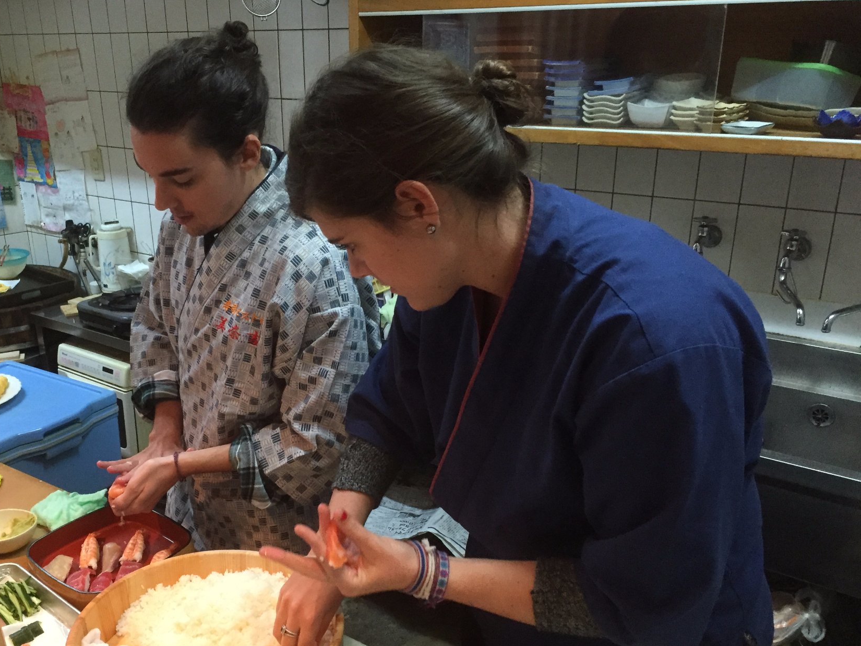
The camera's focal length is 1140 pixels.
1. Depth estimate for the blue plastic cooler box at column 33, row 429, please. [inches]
Close to 88.0 inches.
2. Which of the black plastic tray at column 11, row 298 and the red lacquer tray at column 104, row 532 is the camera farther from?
The black plastic tray, I'd say.
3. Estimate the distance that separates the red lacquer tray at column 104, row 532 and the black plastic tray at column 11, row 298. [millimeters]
Around 1578 millimeters, point to point.
